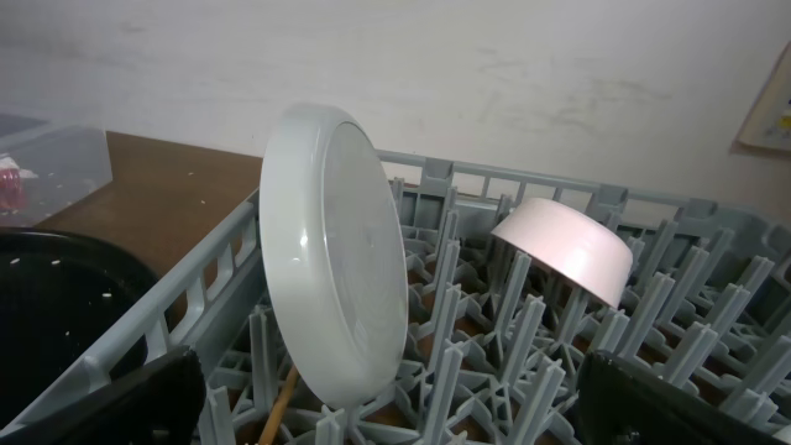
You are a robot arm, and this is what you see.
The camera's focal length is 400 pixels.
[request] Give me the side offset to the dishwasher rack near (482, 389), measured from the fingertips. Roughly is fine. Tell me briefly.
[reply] Roughly 6 centimetres right.
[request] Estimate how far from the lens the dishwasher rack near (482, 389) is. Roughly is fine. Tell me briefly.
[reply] Approximately 28 centimetres.
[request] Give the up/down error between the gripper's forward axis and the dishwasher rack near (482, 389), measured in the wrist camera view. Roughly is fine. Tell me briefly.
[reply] Target offset 15 centimetres down.
